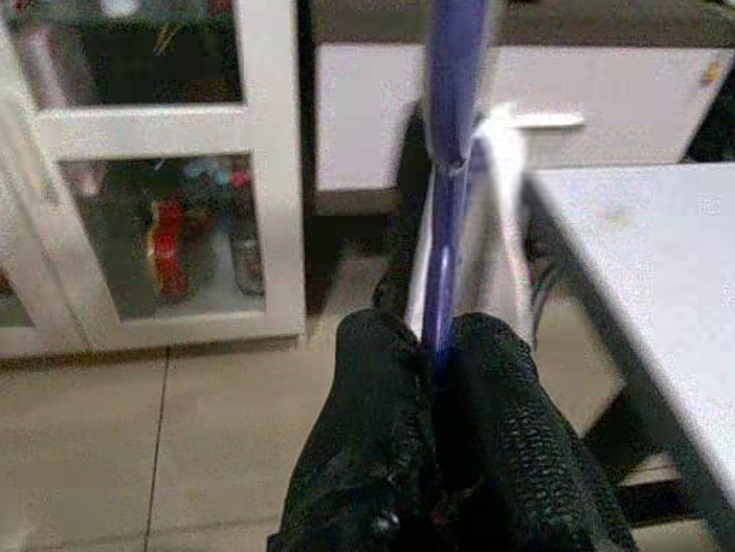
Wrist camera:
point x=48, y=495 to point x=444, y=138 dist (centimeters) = 102.1
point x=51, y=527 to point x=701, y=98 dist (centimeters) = 115.4
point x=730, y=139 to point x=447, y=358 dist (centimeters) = 100.4
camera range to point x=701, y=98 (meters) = 0.834
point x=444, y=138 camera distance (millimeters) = 69
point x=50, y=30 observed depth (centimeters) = 69.3
